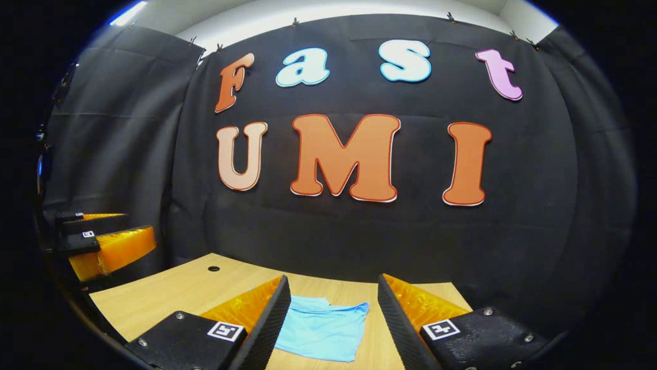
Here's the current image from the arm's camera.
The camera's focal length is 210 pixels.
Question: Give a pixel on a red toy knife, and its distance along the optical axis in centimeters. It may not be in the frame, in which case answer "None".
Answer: None

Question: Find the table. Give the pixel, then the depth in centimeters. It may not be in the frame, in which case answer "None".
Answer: 176,292, 35.6 cm

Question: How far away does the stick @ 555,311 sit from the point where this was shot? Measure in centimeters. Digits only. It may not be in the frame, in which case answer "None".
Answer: None

